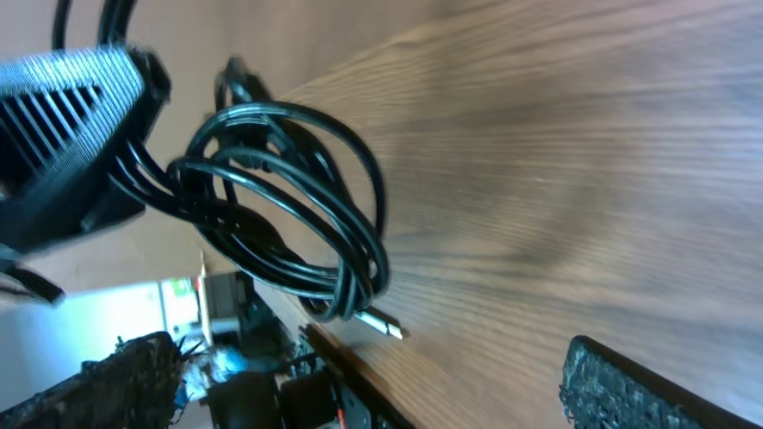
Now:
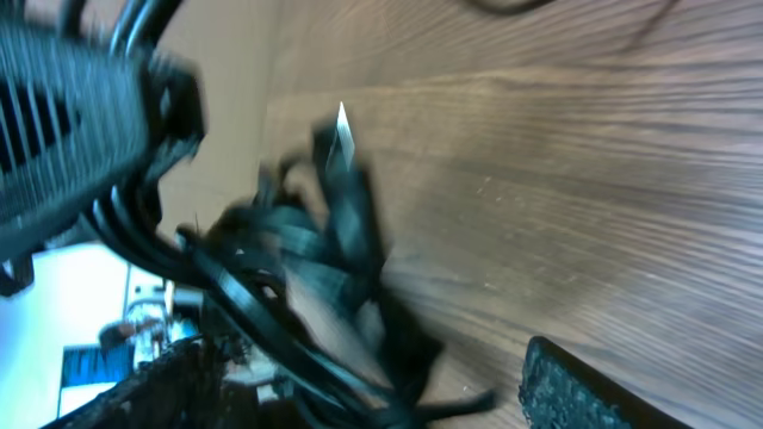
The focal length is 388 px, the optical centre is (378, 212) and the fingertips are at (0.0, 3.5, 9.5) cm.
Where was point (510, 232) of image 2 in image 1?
[437, 176]
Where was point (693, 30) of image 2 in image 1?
out of view
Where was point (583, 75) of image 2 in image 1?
[457, 22]
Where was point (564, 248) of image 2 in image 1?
[476, 177]
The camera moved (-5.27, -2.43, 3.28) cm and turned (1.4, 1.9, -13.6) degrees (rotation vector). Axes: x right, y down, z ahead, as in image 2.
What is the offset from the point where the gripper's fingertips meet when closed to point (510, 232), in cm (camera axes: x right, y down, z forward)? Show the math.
Match in image 1: (437, 176)
Lens distortion: small
Without the rotation = (437, 176) rotated by (-1.4, -1.9, 13.6) degrees = (430, 199)
Shift in x = 430 - 510 = -80 px
Pixels from centre = 430 - 378 = 52 px
Depth = (focal length * move right - pixels from centre * move ahead) / shift = (388 * (-5.27) - 52 * 3.28) / (-80) = (-2044.76 - 170.56) / (-80) = -2215.32 / (-80) = 27.7 cm
Right of the camera = (x - centre x) * depth / focal length = (510 - 378) * 27.7 / 388 = 9.4 cm
Down from the camera = (y - centre y) * depth / focal length = (232 - 212) * 27.7 / 388 = 1.4 cm
Offset = (right, down, depth) - fingertips = (9.4, 1.4, 27.7) - (0.0, 3.5, 9.5) = (9.4, -2.1, 18.2) cm
Would the fingertips close on that exact spot? no
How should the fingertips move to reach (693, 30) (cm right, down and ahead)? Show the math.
Match in image 1: out of view, so can't triangulate
Depth by eye ~ 19.3 cm
Right of the camera ~ 15.9 cm
Down from the camera ~ -9.2 cm
Offset = (right, down, depth) - fingertips = (15.9, -9.2, 19.3) - (0.0, 3.5, 9.5) = (15.9, -12.7, 9.8) cm
Would the fingertips close on that exact spot? no
